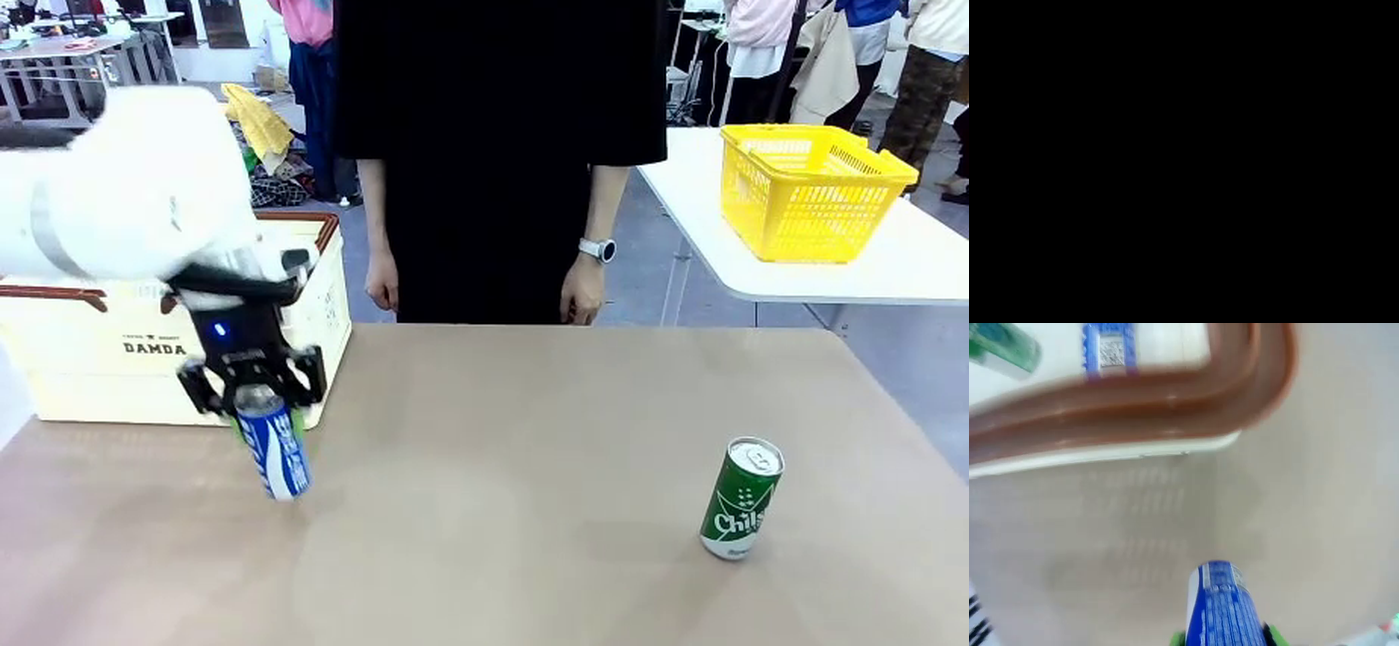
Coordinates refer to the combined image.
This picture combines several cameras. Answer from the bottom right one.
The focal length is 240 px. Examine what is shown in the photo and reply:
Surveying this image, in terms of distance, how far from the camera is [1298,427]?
0.250 meters

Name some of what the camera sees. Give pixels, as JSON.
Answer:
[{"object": "blue can", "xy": [1224, 606]}, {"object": "green can", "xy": [1002, 348]}]

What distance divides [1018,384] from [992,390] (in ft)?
0.113

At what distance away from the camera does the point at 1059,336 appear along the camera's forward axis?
0.173 m

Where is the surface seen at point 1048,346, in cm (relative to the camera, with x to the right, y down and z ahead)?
(-12.6, -13.2, 17.5)

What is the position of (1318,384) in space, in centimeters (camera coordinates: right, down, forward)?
(15.3, -11.9, 23.1)

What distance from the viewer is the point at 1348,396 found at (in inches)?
9.52

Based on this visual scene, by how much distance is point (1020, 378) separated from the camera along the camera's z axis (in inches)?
7.13

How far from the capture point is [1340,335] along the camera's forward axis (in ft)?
0.668

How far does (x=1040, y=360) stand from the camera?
0.587 feet

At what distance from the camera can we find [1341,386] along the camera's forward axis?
23.4 cm

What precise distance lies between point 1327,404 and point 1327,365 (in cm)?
4.8

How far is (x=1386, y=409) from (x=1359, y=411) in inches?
2.61

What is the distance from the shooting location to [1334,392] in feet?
0.781

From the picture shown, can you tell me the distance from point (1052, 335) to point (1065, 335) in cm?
1.5
